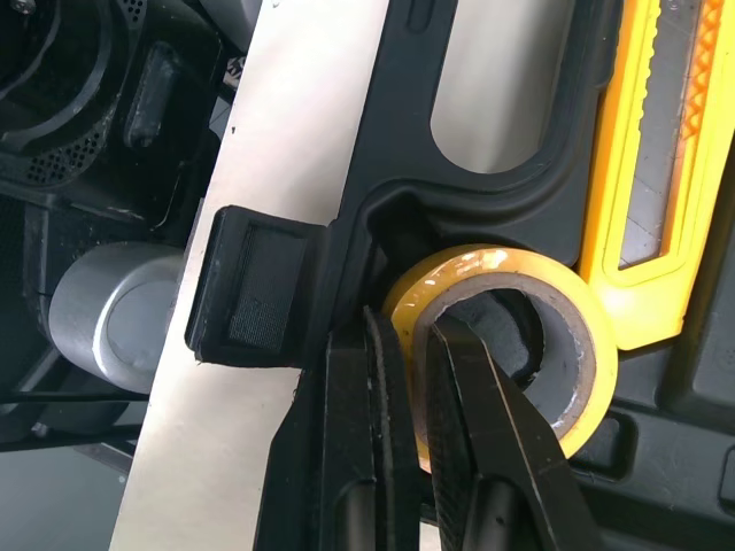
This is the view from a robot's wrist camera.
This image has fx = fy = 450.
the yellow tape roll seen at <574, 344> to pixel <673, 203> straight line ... 3.9 cm
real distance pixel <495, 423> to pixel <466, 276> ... 3.4 cm
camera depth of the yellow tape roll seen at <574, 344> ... 9.3 cm
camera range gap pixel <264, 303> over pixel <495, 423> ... 3.0 cm
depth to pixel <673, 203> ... 9.7 cm
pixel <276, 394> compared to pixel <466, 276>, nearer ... pixel <466, 276>
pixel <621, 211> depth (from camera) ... 9.8 cm
